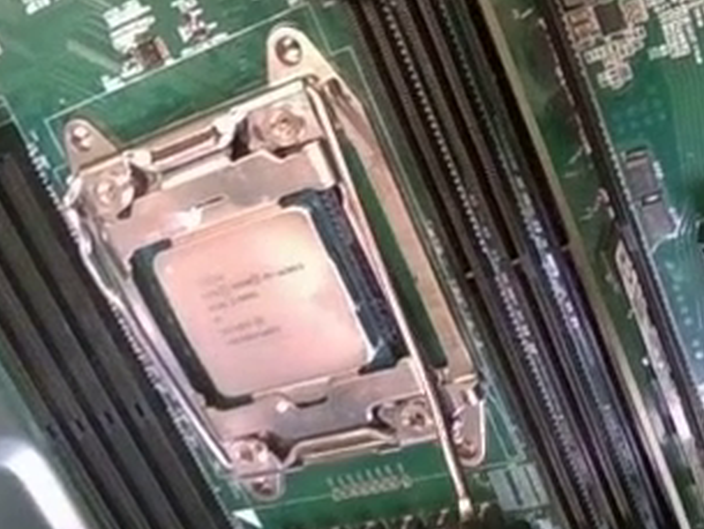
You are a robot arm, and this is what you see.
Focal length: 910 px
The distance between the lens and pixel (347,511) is 23 cm.
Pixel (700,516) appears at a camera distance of 19 cm.
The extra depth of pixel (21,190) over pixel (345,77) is 4 cm.
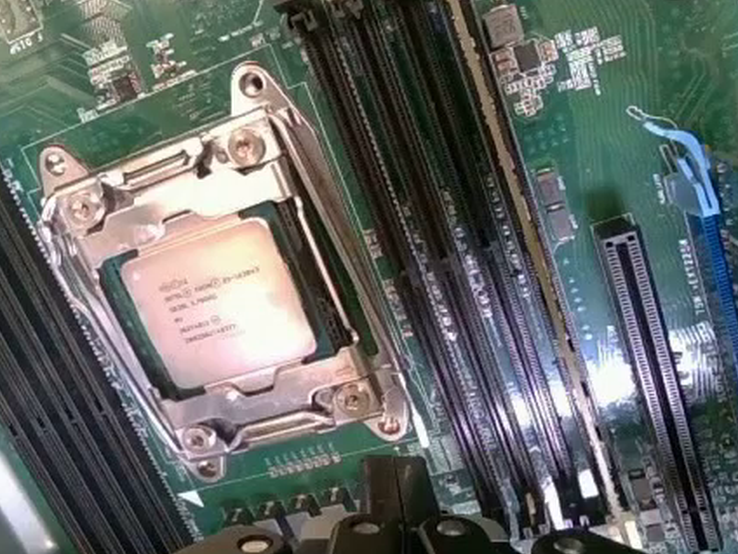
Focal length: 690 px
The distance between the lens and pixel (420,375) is 18 cm.
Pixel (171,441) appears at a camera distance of 19 cm.
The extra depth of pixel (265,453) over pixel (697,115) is 4 cm.
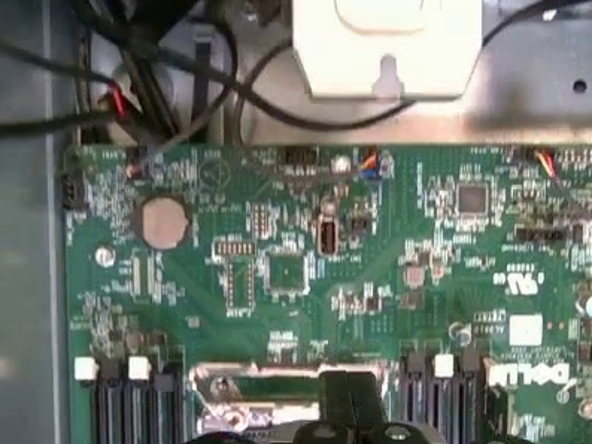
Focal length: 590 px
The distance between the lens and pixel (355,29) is 15 cm.
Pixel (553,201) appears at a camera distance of 23 cm.
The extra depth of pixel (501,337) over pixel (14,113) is 4 cm.
